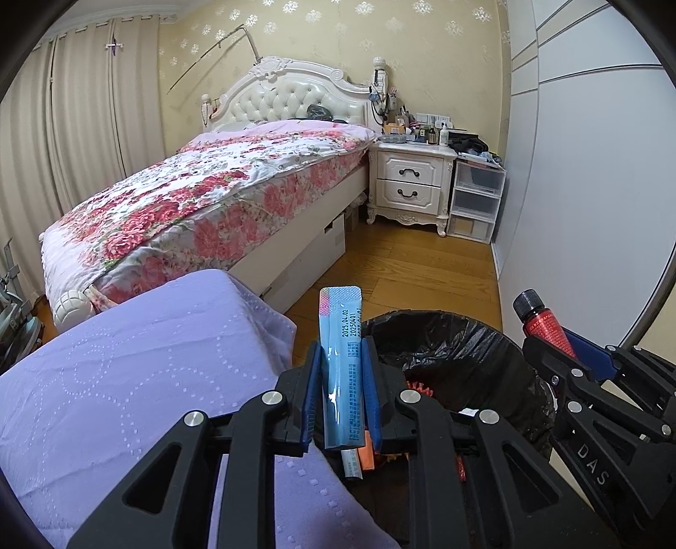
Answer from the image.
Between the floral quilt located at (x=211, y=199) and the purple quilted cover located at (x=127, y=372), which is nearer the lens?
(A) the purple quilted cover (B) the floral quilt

(A) the purple quilted cover

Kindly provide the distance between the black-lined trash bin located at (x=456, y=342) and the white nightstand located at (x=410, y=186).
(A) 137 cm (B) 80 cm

(A) 137 cm

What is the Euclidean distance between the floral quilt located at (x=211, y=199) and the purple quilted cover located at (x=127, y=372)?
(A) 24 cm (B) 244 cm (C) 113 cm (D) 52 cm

(D) 52 cm

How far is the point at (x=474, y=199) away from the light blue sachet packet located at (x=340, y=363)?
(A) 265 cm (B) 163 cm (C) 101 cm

(B) 163 cm

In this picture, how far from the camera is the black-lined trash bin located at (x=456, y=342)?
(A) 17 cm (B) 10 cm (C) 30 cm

(C) 30 cm

